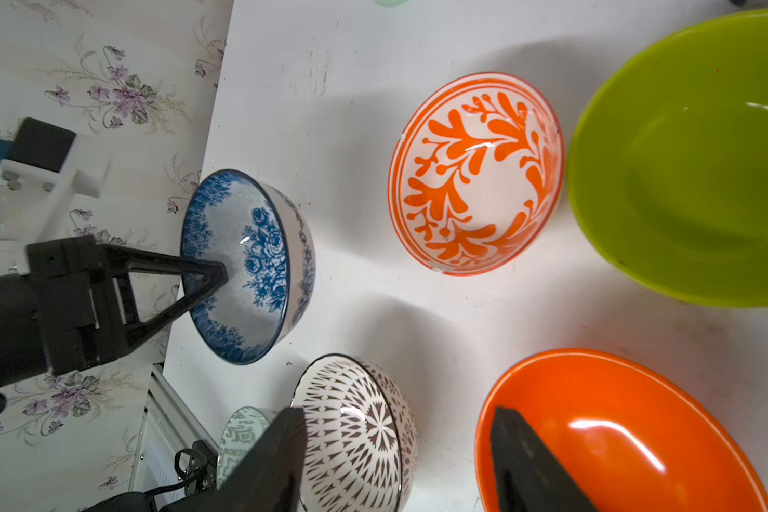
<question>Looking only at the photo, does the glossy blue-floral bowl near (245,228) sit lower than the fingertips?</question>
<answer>No.</answer>
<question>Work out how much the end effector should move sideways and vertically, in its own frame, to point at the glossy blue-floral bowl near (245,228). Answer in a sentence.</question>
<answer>Aligning the claw with the glossy blue-floral bowl near (245,228) in gripper coordinates takes 11.4 cm left and 3.2 cm down.</answer>
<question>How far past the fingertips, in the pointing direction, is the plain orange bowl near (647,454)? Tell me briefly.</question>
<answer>The plain orange bowl near (647,454): 4.6 cm.</answer>
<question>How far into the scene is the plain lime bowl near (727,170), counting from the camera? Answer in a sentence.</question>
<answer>It's roughly 16.8 cm from the lens.</answer>
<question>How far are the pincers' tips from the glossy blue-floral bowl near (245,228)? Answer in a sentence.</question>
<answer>That's about 21.3 cm.</answer>
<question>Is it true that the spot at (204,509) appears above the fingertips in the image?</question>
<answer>No.</answer>
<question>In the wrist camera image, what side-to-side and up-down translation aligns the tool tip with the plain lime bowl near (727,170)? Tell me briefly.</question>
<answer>16.1 cm right and 3.6 cm up, then it's aligned.</answer>
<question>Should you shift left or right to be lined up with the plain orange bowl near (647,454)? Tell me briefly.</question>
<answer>right</answer>
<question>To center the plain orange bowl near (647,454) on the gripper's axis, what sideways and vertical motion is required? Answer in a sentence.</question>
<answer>In the tool frame, pointing the fingers straight at the plain orange bowl near (647,454) calls for a shift of 12.6 cm right and 8.2 cm down.</answer>
